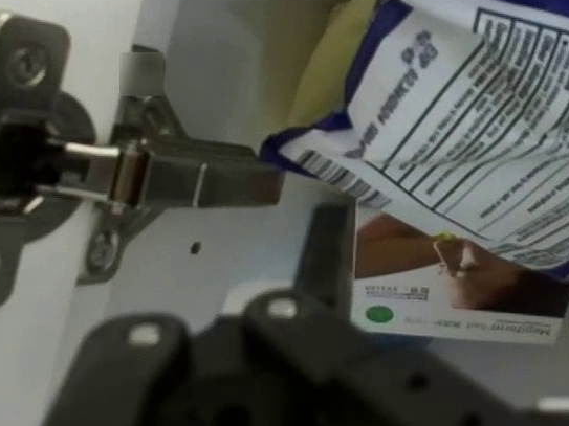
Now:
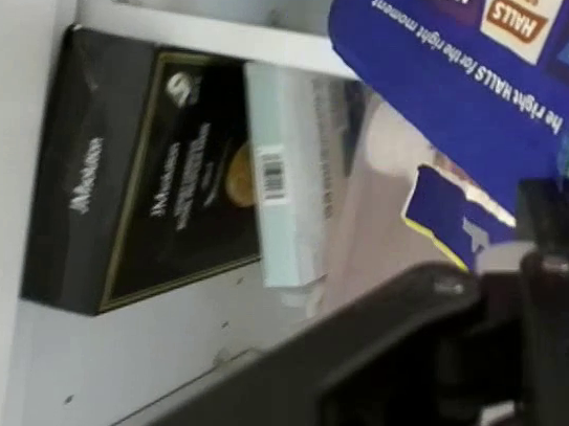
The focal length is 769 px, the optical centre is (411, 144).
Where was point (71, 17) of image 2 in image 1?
out of view
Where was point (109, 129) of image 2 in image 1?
out of view
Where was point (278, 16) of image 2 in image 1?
out of view
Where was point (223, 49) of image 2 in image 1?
out of view
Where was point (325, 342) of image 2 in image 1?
on the gripper
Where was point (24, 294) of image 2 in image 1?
out of view
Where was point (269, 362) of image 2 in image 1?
on the gripper
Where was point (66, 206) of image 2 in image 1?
out of view
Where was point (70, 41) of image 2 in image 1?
out of view
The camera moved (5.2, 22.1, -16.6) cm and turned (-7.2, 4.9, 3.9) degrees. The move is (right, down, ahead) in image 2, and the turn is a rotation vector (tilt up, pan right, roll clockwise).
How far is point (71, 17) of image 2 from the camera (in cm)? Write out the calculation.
Match in image 1: out of view, so can't triangulate
Depth ~ 40.0 cm
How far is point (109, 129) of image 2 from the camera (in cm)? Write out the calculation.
Match in image 1: out of view, so can't triangulate
Depth ~ 37.7 cm
